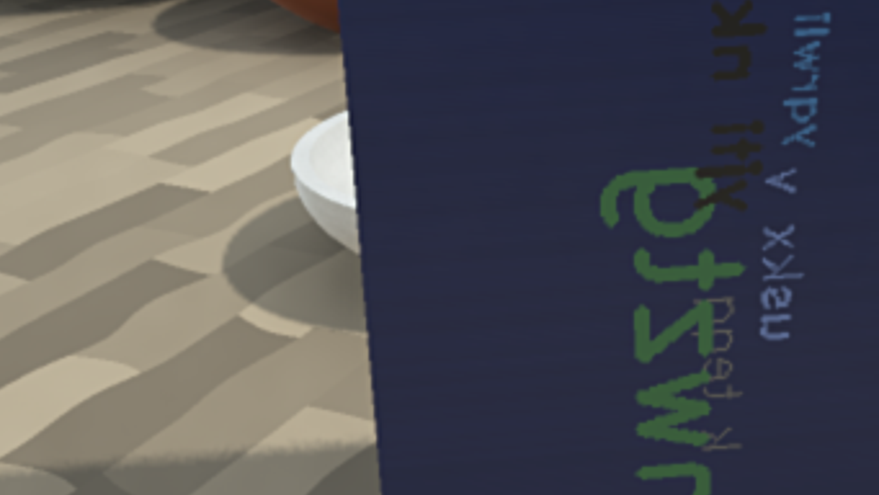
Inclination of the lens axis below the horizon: 23°
